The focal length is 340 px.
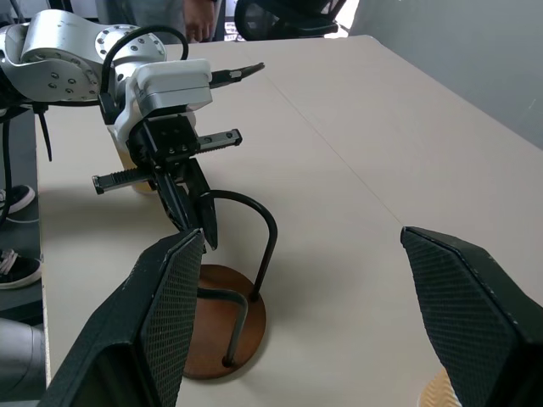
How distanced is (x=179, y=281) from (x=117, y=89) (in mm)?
237

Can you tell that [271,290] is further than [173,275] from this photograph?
Yes

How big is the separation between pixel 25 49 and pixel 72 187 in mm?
161

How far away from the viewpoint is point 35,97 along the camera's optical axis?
0.289 metres

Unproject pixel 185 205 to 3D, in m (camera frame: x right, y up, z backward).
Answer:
(-0.059, 0.000, -0.241)

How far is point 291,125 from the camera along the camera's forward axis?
0.537m

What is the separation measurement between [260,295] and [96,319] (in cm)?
26.4

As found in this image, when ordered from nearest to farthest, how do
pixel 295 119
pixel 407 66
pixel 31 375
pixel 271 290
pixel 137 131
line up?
pixel 137 131, pixel 271 290, pixel 31 375, pixel 295 119, pixel 407 66

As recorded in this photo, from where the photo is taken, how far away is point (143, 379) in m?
0.061

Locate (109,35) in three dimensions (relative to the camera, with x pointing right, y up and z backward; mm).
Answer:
(-133, 144, -279)

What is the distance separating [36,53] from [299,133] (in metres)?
0.351

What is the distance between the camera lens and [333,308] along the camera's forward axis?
12.63 inches

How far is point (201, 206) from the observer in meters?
0.246

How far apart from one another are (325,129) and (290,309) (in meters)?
0.326

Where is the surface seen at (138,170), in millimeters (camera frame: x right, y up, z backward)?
(-101, 27, -263)

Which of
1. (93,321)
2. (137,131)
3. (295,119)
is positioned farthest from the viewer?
(295,119)

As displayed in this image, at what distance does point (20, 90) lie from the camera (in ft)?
0.928

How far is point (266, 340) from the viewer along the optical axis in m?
0.291

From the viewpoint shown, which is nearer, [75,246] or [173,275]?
[173,275]

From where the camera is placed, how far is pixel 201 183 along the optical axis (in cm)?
25.4

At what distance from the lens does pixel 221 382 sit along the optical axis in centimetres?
26.3

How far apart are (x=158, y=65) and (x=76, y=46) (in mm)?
118

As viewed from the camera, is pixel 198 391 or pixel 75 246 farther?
pixel 75 246
